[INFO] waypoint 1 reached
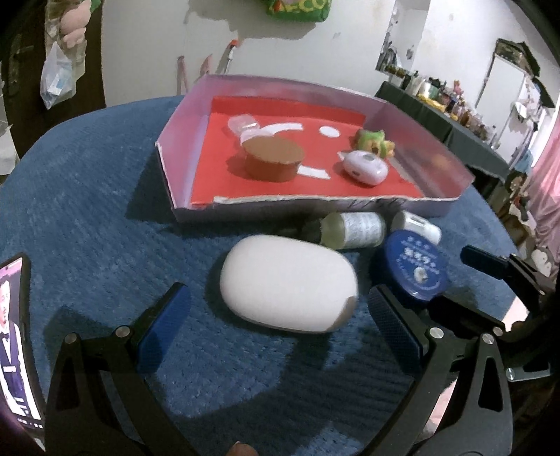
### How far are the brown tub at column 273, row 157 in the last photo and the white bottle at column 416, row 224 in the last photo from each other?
0.141 m

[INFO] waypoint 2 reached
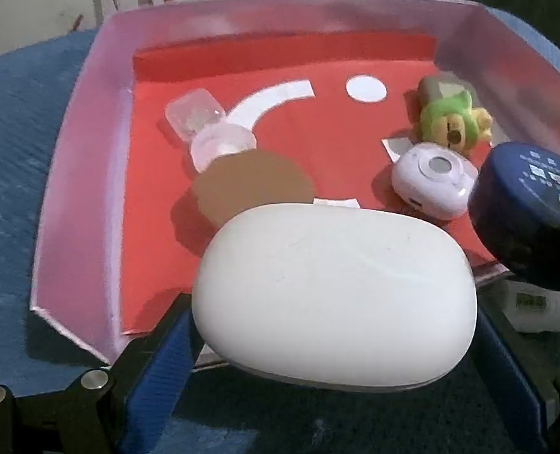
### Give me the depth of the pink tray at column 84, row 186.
0.177 m

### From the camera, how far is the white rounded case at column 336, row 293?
0.095 m

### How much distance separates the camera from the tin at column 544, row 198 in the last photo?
0.111 m

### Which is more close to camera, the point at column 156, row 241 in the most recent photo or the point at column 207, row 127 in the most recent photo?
the point at column 156, row 241 in the most recent photo

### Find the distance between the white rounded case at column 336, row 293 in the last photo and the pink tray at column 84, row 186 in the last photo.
0.143 m

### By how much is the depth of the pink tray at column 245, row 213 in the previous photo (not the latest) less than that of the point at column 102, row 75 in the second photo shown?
0.074 m

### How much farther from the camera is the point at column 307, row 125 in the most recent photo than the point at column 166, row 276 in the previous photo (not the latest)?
0.134 m

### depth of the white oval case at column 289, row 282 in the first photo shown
0.114 m

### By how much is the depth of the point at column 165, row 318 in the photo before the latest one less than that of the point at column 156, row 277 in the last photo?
0.110 m

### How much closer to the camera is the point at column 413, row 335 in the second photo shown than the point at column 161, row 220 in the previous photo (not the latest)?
0.066 m

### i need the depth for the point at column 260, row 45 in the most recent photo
0.275 m

